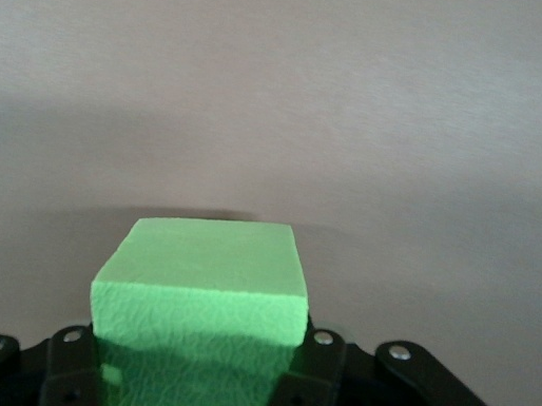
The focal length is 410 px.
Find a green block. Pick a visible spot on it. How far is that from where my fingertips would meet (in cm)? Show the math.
Where the fingertips would meet: pixel (209, 311), depth ≈ 16.4 cm
Green block: pixel (200, 300), depth ≈ 11.0 cm
Ahead = object depth - fingertip depth = 11.0 - 16.4 = -5.4 cm
Right of the fingertips ≈ 0.1 cm
Down from the fingertips ≈ -2.4 cm
Straight-line distance = √(ahead² + right² + down²) = √((-5.4)² + 0.1² + (-2.4)²) = 5.9 cm
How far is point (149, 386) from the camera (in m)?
0.114
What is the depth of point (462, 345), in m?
0.200
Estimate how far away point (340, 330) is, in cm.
19.7
